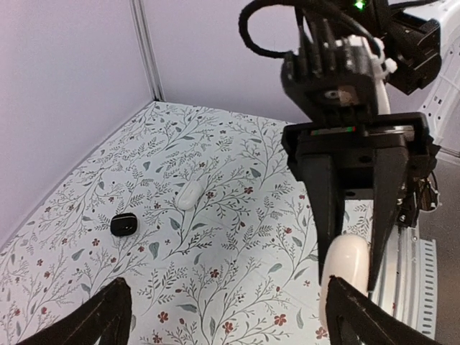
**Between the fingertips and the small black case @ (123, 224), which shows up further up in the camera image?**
The small black case @ (123, 224)

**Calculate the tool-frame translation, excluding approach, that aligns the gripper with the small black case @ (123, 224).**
19.0 cm to the left / 18.0 cm down

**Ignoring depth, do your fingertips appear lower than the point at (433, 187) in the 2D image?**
Yes

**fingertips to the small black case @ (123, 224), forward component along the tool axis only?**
Around 26.5 cm

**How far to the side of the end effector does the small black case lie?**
19.0 cm to the left

